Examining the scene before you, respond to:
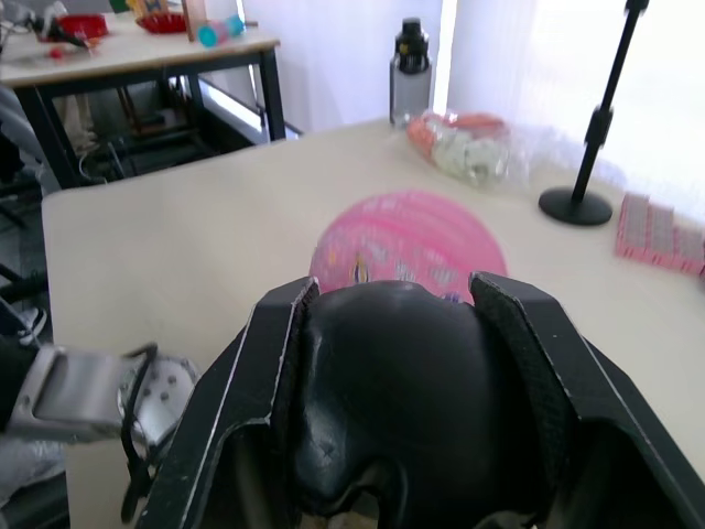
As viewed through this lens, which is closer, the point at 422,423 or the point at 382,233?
the point at 422,423

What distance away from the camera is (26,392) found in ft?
0.88

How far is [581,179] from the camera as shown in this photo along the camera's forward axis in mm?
596

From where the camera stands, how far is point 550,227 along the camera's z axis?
593 millimetres

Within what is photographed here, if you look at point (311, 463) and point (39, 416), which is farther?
point (39, 416)

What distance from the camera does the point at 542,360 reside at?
0.206ft

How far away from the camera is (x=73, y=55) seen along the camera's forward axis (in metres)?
1.34

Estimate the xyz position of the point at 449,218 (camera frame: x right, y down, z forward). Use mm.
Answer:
(73, -32, 330)

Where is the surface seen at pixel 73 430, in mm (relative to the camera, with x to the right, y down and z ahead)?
(-187, 112, 280)

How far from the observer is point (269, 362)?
0.06 metres

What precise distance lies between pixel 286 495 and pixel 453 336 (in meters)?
0.04

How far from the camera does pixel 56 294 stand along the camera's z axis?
507mm

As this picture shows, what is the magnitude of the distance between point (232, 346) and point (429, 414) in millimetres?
32

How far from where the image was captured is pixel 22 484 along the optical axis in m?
0.95

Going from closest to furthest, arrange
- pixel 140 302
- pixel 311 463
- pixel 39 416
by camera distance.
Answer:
pixel 311 463 → pixel 39 416 → pixel 140 302

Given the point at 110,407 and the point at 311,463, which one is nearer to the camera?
the point at 311,463

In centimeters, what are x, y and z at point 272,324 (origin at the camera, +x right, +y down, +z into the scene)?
(-1.4, 1.1, 7.1)

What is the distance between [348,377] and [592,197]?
66.9 centimetres

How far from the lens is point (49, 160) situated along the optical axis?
48.64 inches

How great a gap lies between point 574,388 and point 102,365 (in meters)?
0.33

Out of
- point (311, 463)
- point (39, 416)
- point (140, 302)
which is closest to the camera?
point (311, 463)
